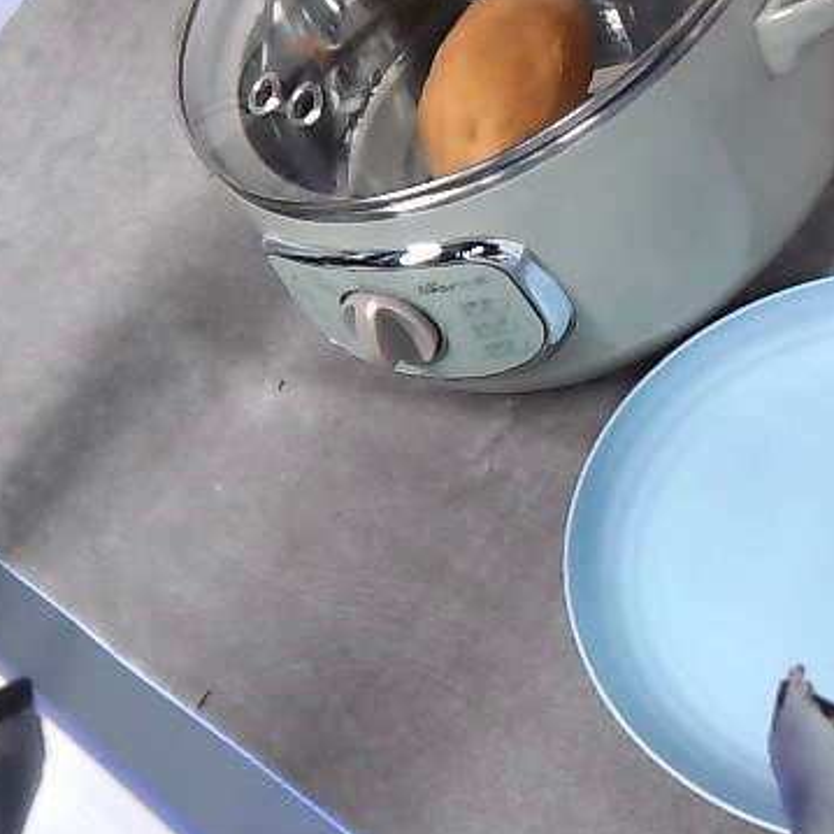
**Question:** For 'the gripper does not have the lid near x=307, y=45 on its ___ side' to be inaccurate in the camera view, which word goes in the blank, right or left?
**Answer:** left

**Question:** If pixel rows were numbered from the bottom of the photo upward, which of the lid or the knob would sit on a lower-numbered row?
**Answer:** the knob

**Question:** Mirror the photo across its vertical centre line. From the potato, which way is the lid now, right or left?
**Answer:** right

